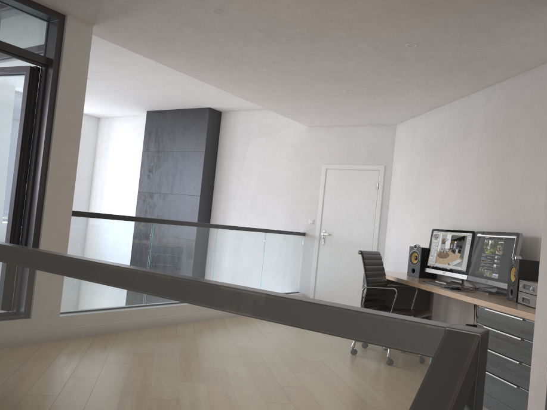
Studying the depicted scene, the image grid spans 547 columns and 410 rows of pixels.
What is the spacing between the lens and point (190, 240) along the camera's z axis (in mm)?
5884

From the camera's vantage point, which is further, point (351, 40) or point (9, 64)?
point (9, 64)

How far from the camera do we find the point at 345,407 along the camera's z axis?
2.97ft

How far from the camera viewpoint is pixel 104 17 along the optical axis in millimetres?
4346

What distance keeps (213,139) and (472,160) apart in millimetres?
4734

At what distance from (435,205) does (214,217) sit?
13.5ft

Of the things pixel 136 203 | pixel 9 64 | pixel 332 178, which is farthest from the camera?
pixel 136 203

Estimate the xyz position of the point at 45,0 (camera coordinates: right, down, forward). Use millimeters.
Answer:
(-1763, -1585, 4121)

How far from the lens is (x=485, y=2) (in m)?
3.39

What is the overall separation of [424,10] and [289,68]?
1841 mm

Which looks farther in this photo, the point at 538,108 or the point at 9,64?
the point at 9,64

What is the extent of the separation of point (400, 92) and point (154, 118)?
17.1ft

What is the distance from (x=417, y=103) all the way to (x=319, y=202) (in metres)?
2.31

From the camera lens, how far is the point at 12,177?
4326 millimetres

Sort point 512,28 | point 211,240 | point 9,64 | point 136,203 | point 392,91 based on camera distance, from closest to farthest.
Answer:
point 512,28 → point 9,64 → point 392,91 → point 211,240 → point 136,203

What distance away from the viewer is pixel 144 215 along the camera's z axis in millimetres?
9397

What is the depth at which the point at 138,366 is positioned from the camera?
47.0 inches

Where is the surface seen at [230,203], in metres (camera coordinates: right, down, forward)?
(-0.72, -0.02, 8.76)

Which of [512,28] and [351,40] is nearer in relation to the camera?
[512,28]

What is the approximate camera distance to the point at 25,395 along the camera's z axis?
1417 millimetres

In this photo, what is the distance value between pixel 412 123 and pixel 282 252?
248 centimetres

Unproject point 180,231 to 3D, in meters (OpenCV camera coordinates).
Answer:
(-1.01, 0.29, 5.75)

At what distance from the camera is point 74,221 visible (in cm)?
465
